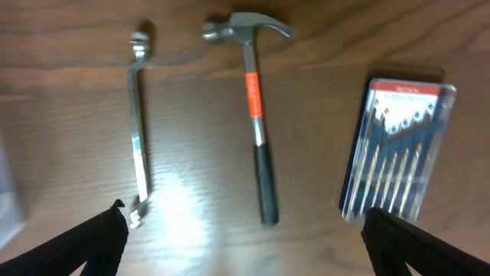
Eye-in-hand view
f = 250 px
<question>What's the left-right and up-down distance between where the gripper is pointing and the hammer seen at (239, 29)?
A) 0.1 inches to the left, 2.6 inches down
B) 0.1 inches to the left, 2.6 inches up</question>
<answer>B</answer>
